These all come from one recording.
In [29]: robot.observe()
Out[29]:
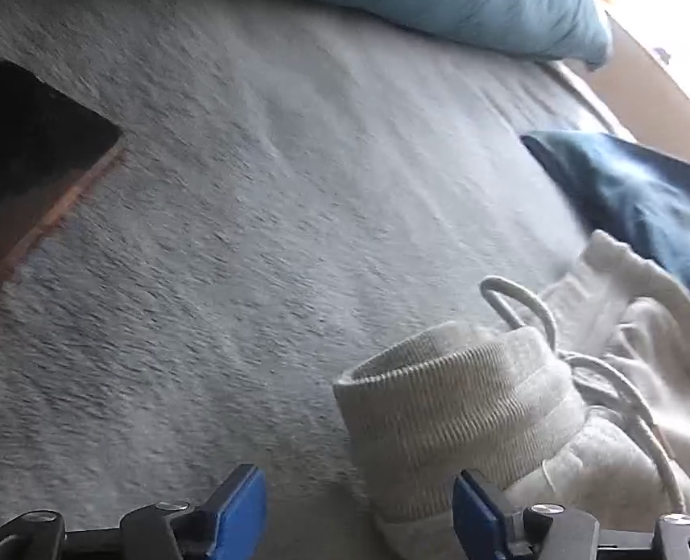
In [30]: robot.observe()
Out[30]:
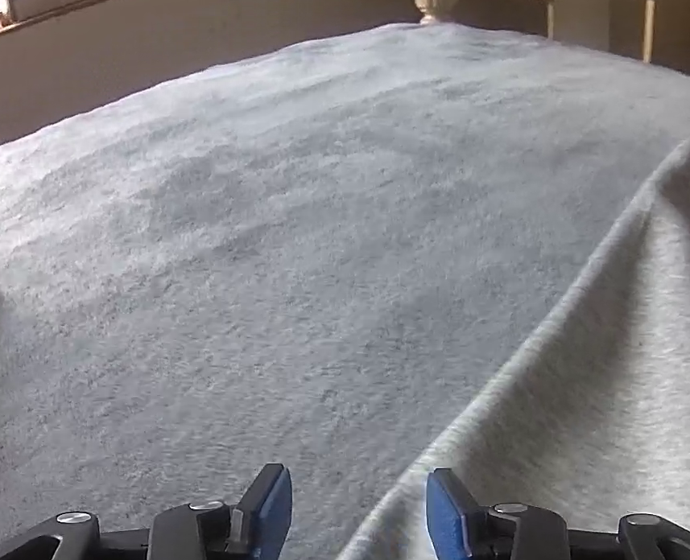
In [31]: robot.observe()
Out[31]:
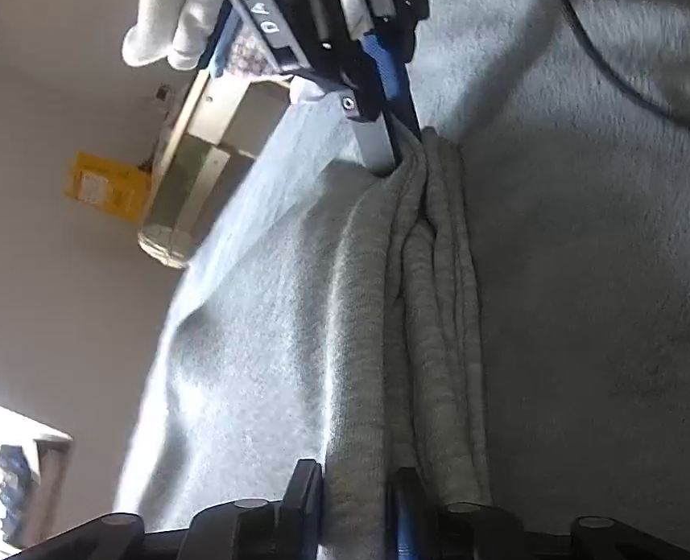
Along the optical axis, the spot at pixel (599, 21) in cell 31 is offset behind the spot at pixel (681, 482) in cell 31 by 10 cm.
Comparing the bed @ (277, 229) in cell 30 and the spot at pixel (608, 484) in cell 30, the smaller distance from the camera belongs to the spot at pixel (608, 484) in cell 30.
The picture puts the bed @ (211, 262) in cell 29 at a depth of 21 cm.
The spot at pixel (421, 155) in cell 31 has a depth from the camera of 25 cm.
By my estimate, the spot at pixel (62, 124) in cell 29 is 20 cm from the camera.
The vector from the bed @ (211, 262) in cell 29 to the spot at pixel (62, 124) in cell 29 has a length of 8 cm.
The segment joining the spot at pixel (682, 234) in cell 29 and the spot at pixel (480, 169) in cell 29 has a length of 24 cm.
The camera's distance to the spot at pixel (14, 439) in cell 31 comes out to 176 cm.
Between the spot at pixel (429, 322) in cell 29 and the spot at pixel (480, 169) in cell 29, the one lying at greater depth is the spot at pixel (480, 169) in cell 29.
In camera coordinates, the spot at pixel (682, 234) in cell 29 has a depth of 49 cm.
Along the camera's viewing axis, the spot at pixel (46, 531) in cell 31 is 145 cm out.
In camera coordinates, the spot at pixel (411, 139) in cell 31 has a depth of 25 cm.
